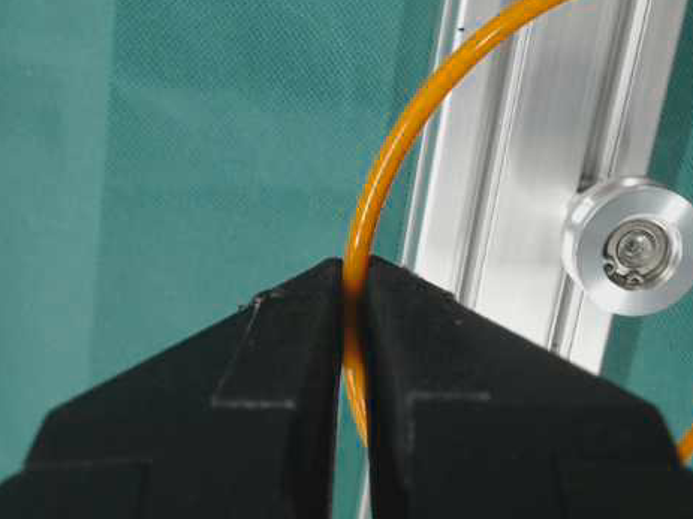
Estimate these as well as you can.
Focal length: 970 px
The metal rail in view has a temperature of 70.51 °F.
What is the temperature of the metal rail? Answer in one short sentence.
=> The metal rail's temperature is 70.51 °F.
Which is the far one, the spot at pixel (261, 456) or the spot at pixel (611, 195)?
=> the spot at pixel (611, 195)
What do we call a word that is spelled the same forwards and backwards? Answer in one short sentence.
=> It is called a palindrome.
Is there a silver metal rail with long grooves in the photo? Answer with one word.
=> Yes
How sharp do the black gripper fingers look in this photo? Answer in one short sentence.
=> The black gripper fingers look somewhat blurry.
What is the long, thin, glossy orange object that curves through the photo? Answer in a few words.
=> An orange cable or tube
Distance of the spot at (636, 246) from the lens? Report lengths in metres.
=> roughly 0.234m
